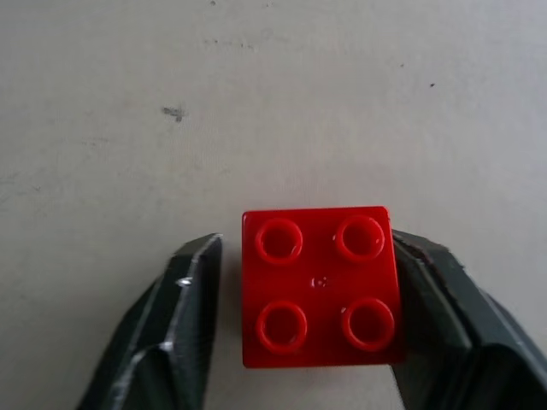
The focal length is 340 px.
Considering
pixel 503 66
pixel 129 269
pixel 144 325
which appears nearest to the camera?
pixel 144 325

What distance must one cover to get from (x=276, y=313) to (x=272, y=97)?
7.6cm

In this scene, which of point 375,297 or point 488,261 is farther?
point 488,261

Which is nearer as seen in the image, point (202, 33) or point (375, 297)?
point (375, 297)

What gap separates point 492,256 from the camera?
99 millimetres

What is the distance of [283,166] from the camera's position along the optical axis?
0.361ft

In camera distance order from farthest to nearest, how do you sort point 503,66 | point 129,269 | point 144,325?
1. point 503,66
2. point 129,269
3. point 144,325

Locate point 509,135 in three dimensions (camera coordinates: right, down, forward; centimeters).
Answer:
(8.2, -2.4, 11.3)

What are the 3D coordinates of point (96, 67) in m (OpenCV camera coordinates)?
(-0.065, -0.051, 0.122)

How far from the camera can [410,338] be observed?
0.072 m

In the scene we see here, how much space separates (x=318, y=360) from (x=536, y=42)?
5.60 inches

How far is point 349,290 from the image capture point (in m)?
0.073

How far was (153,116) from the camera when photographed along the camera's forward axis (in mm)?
116

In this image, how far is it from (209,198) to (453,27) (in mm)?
114

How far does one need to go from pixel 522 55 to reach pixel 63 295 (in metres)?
0.177

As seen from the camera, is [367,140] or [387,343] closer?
[387,343]

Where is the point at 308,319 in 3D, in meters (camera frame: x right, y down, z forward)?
(0.008, 0.025, 0.073)

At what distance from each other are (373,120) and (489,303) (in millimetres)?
72

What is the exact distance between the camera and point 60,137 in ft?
0.374

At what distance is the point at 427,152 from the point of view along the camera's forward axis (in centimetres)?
11.3

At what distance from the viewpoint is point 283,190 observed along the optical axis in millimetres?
108

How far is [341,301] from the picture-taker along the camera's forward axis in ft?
0.238

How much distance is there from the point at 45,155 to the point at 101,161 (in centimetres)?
2.0
